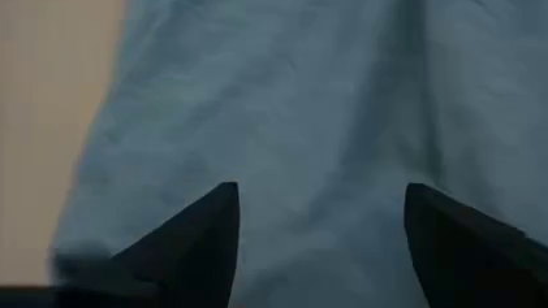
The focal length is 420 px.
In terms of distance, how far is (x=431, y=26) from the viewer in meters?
0.190

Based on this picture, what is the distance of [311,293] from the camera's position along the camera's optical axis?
16.3cm

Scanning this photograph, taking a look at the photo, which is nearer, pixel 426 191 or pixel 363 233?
pixel 426 191

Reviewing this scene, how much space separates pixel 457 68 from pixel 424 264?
0.117 m

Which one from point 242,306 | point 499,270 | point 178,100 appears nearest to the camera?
point 499,270

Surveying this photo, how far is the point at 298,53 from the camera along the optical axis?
0.658 feet

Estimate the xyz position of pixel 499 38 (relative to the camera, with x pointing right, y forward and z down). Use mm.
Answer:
(103, 186, -53)

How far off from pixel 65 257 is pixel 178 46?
110 millimetres

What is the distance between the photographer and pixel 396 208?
17.1 centimetres

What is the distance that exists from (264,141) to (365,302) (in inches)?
3.06

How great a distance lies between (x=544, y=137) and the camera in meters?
0.171

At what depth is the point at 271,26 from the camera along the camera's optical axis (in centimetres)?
20.9

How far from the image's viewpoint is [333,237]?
0.167 metres

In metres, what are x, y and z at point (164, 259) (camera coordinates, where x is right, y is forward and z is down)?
(-0.017, 0.068, 0.016)

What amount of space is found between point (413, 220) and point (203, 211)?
5.0cm

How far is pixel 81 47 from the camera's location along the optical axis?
0.226m

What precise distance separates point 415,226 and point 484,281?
0.028 m

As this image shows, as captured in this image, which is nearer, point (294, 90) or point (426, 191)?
point (426, 191)

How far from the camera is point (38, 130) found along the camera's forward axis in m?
0.214

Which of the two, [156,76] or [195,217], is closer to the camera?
[195,217]

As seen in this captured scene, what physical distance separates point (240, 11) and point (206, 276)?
0.167m

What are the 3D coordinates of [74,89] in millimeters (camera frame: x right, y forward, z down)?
(-102, 218, -34)

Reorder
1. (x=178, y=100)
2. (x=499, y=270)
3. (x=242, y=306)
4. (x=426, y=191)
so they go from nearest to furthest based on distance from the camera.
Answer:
(x=499, y=270) → (x=426, y=191) → (x=242, y=306) → (x=178, y=100)
